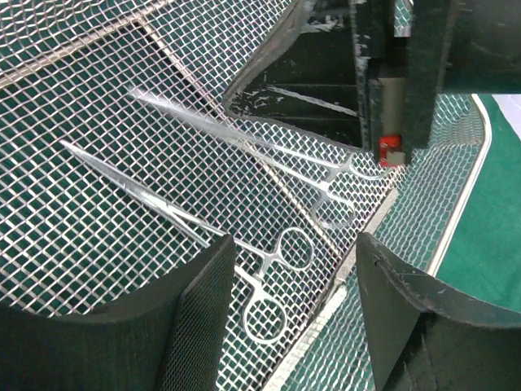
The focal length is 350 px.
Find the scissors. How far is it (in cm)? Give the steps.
Position in the image: (207, 125)
Edge pixels: (132, 96), (329, 186)
Apparent span = sqrt((329 - 132)^2 + (186 - 96)^2) = 217 px
True span: about 14.5 cm
Distance = focal length * true span / apparent span = 350 * 14.5 / 217 = 23.4 cm
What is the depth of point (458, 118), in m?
0.318
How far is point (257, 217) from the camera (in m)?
0.228
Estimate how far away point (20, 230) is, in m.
0.157
